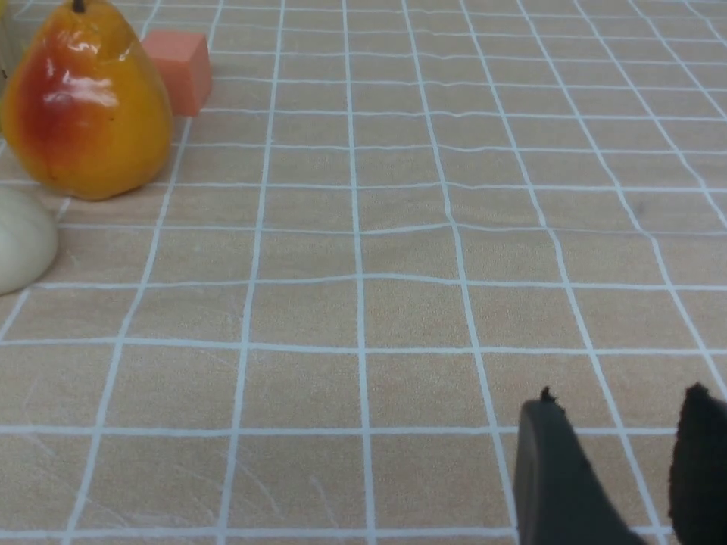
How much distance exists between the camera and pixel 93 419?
246 mm

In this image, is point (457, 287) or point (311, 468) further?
point (457, 287)

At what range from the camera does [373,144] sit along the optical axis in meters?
0.394

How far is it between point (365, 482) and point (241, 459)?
44 mm

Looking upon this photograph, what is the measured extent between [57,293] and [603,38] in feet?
1.378

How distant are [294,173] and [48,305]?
0.142 meters

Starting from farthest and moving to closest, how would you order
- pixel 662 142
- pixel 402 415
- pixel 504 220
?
pixel 662 142 > pixel 504 220 > pixel 402 415

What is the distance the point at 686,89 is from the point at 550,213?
0.181 metres

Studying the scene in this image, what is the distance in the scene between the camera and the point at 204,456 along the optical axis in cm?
23.7

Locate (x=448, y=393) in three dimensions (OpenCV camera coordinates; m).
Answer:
(0.032, 0.046, 0.262)

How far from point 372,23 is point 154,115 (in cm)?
24.7

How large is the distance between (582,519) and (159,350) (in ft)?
0.727

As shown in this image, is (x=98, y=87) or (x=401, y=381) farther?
(x=98, y=87)

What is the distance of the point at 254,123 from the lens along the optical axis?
1.335 ft

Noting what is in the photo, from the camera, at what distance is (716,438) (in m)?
0.102

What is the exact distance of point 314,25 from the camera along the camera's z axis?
0.512 metres

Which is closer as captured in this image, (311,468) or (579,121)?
(311,468)

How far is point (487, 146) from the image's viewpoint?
396 millimetres

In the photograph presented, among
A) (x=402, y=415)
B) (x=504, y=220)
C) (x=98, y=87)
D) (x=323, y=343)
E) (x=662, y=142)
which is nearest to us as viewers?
(x=402, y=415)

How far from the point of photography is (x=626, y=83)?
460 mm

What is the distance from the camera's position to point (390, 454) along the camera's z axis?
240 mm

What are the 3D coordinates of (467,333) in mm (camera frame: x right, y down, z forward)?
(43, 25, 285)

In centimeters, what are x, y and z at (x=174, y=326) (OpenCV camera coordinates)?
(-7.8, 2.2, 28.1)
